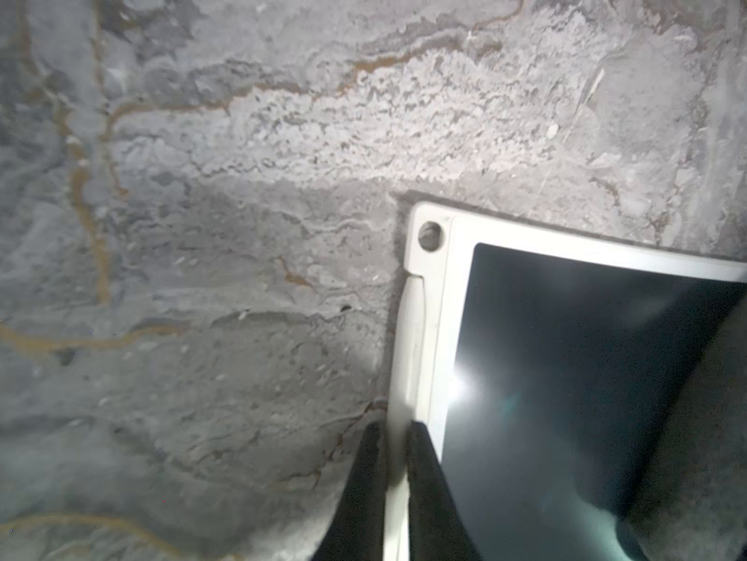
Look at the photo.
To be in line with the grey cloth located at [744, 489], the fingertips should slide 13 cm right.
